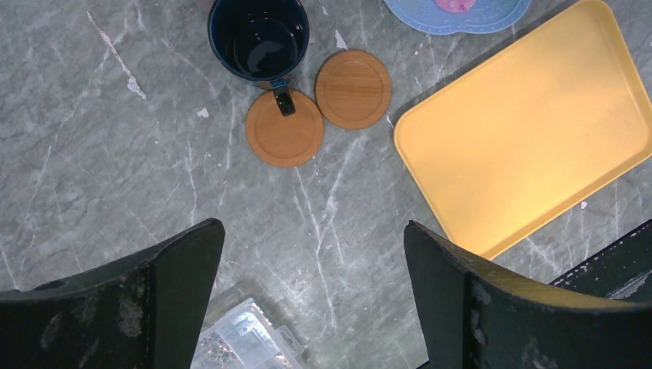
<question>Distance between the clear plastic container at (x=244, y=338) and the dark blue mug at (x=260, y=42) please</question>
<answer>Best guess: 0.342 m.</answer>
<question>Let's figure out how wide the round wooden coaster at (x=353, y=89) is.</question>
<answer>I'd put it at 0.089 m.</answer>
